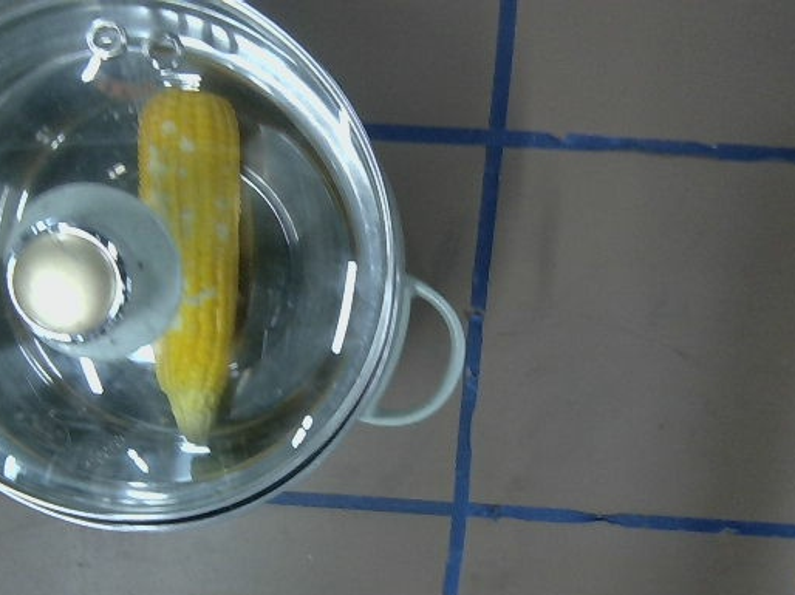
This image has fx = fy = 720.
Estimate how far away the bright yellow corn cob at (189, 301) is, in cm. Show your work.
Actual span ~ 17.7 cm
Edge pixels: (189, 91), (189, 439)
Span in the image = 439 - 91 = 348 px
Depth = focal length * actual span / span in the image = 720 * 17.7 / 348 = 36.6 cm
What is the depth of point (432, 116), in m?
0.426
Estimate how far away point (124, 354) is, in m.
0.282
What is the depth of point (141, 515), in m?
0.346
